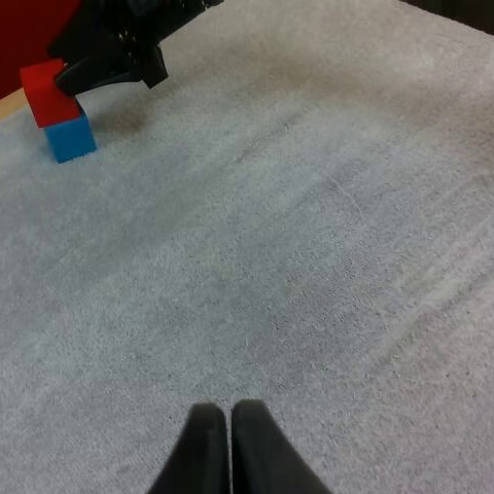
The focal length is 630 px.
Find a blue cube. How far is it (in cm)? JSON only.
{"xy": [71, 141], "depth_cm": 56.8}
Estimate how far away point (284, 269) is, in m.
0.48
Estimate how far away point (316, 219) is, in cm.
50.9
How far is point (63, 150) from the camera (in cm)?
57.1
